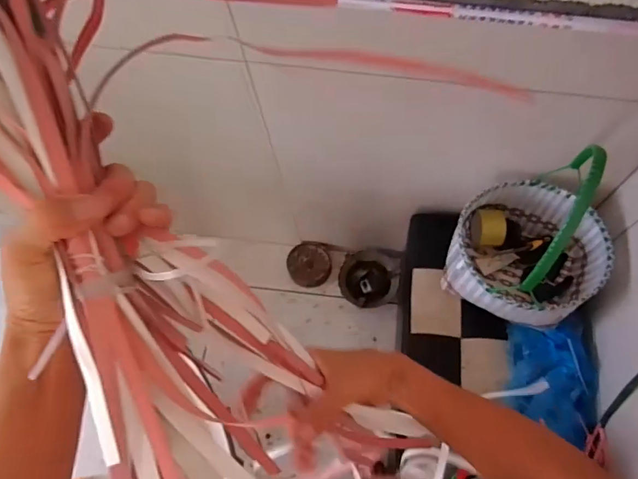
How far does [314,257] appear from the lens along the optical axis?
57.44 inches

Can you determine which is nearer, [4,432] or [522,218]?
[4,432]

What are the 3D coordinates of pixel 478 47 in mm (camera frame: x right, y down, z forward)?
(260, -308, 705)

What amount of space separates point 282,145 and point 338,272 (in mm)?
465

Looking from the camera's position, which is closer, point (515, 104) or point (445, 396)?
point (445, 396)

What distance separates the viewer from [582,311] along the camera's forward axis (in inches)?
36.63

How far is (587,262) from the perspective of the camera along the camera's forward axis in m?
0.97

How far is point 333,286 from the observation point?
1452 millimetres

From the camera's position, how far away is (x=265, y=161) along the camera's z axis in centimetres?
125.4

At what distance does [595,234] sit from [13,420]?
1.02 m

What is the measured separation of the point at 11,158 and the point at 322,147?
1.01m

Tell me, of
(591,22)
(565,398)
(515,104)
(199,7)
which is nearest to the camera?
(591,22)

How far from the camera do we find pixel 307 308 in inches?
55.70

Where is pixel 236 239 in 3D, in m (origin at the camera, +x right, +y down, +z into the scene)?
(-0.248, 0.006, 1.398)

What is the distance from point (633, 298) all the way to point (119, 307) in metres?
0.93

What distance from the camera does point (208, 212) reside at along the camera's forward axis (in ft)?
4.27

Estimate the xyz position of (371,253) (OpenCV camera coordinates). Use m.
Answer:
(0.177, 0.050, 1.418)

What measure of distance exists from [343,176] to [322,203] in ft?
0.38

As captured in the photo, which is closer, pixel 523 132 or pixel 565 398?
pixel 565 398

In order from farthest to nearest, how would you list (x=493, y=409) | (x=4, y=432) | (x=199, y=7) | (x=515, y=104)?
(x=515, y=104) > (x=199, y=7) > (x=493, y=409) > (x=4, y=432)

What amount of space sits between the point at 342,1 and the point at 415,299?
639 mm

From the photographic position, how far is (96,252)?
0.28m

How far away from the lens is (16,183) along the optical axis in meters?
0.28
